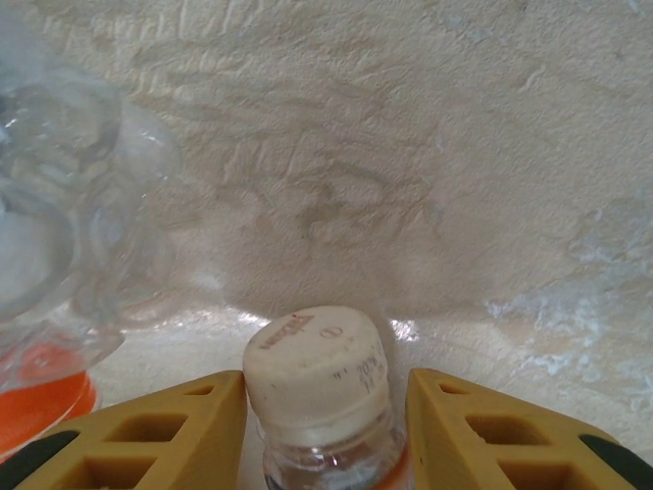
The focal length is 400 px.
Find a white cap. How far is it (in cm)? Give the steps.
Pixel: (316, 373)
Edge pixels: (249, 396), (385, 357)
Size in the image = √((385 − 249)² + (396 − 357)²) = 141 px
Actual size ≈ 3.1 cm
Depth = focal length × actual size / size in the image = 400 × 3.1 / 141 = 8.8 cm
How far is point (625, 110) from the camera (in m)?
0.084
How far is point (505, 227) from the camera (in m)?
0.095
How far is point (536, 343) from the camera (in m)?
0.107
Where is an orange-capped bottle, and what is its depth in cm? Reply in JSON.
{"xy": [36, 398], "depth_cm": 7.7}
